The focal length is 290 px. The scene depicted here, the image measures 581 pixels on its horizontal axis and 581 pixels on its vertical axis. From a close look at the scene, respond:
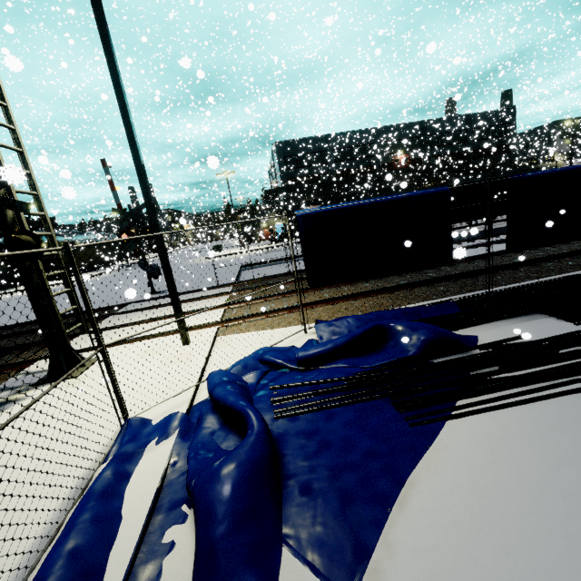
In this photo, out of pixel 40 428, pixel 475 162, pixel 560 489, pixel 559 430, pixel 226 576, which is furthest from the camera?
pixel 475 162

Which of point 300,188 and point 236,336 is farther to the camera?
point 300,188

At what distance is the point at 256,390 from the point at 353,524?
9.47 ft

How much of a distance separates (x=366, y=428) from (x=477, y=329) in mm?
4096

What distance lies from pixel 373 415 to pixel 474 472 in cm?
137

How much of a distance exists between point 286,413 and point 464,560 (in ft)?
8.42

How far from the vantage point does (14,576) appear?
9.11 ft

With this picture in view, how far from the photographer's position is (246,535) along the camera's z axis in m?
2.72

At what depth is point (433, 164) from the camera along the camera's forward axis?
45812mm

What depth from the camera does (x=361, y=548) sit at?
2.63 meters

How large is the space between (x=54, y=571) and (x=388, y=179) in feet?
17.9

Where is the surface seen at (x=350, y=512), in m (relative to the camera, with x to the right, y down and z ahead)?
(0.61, 2.25, 2.95)

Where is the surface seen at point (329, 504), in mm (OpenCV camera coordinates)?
(418, 2261, 3072)

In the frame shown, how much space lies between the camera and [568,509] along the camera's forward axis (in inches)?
106

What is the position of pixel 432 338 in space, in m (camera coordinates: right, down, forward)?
(2.68, 0.90, 5.48)

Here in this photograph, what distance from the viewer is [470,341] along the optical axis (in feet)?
18.3

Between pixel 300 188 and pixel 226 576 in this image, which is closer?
pixel 226 576

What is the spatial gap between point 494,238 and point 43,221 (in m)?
20.1

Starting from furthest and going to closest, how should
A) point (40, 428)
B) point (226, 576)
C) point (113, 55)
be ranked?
point (113, 55) > point (40, 428) > point (226, 576)

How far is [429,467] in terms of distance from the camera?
10.9 feet

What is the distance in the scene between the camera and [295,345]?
284 inches

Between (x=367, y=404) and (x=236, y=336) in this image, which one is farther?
(x=236, y=336)

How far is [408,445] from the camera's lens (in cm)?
367
